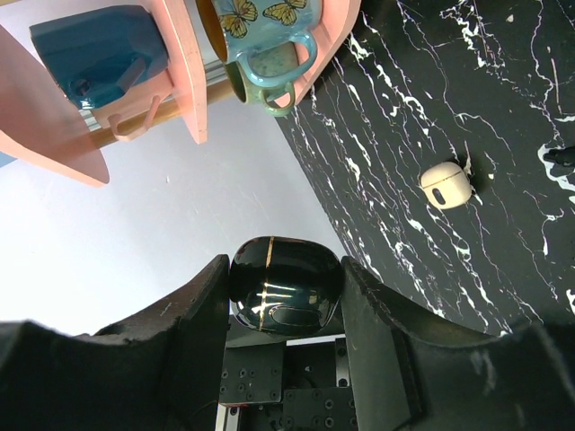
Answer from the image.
(1) Which object, the spot at (331, 221) or the spot at (553, 258), has more distance to the camera? Answer in JSON.
Solution: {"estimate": "spot at (331, 221)"}
(2) How far back from the lens is the spot at (294, 146) (millimetres)? Answer in JSON.
Solution: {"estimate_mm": 762}
(3) 400mm: is the spot at (269, 392) farther than that from the camera? Answer in JSON.
Solution: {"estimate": false}
(4) From where the camera stands, is the spot at (304, 165) or the spot at (375, 57) closer? Answer in JSON.
Solution: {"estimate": "spot at (375, 57)"}
(5) Would the spot at (108, 38) be more than 200mm from the camera in this shot? Answer in JSON.
Solution: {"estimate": true}
